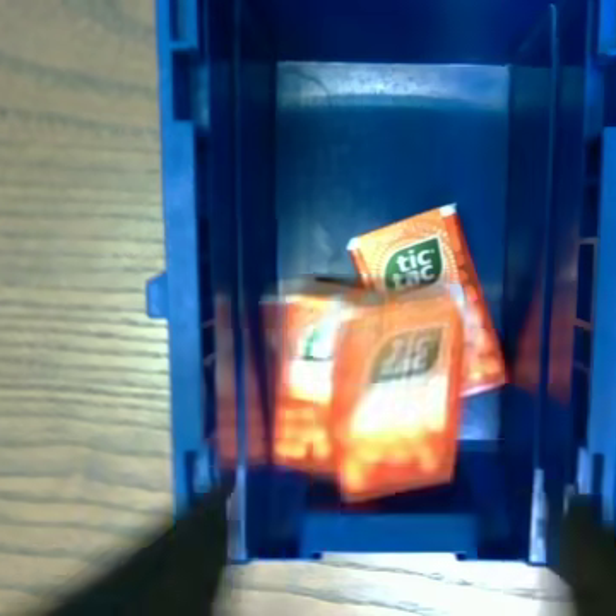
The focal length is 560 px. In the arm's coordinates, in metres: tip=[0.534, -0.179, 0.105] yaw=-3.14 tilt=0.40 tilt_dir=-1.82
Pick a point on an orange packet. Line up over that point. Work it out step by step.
Orange packet: at (401, 351)
Going straight down, the gripper lands at: (376, 422)
Gap right in the picture ≈ 0.007 m
Gap up in the picture ≈ 0.020 m
Picture right, in the arm's axes = (cos(yaw), sin(yaw)) = (cos(-3.14), sin(-3.14)) = (-1.000, -0.002)
Picture up, in the arm's axes = (-sin(yaw), cos(yaw)) = (0.002, -1.000)
Move = gap right * picture right + gap up * picture up = 0.007 * (-1.000, -0.002) + 0.020 * (0.002, -1.000) = (-0.007, -0.020) m
Goal = tip + move = (0.534, -0.179) + (-0.007, -0.020) = (0.527, -0.199) m
Length of the move = sqrt((-0.007)^2 + (-0.020)^2) = 0.021 m
Lined up before moving (within 0.02 m)? 0.021 >= 0.02, so no
